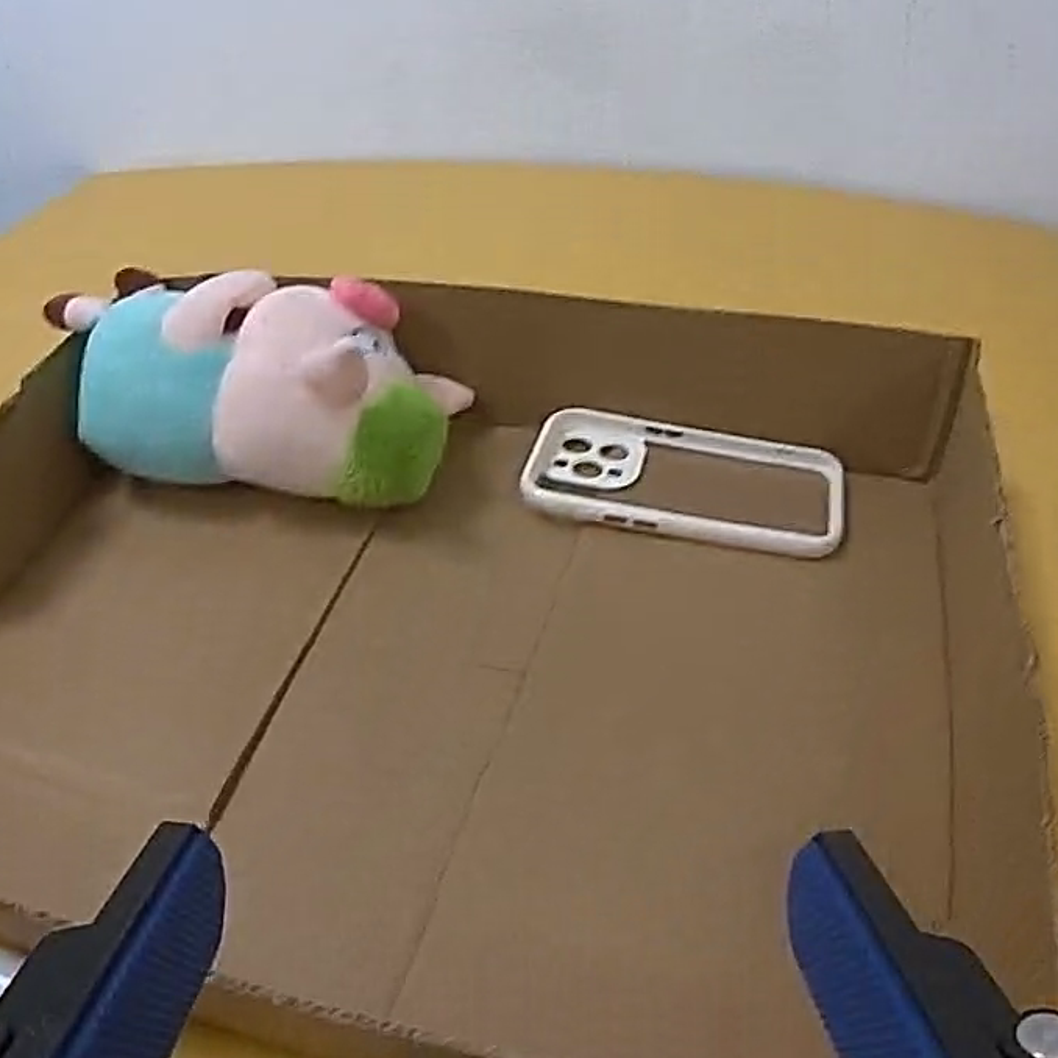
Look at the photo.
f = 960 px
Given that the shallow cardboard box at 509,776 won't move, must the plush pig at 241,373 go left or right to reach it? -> right
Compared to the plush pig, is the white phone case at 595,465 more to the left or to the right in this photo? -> right
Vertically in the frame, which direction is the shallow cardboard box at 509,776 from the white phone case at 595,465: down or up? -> down
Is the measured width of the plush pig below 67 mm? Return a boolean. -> False
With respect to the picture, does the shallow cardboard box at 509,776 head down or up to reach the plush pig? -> up
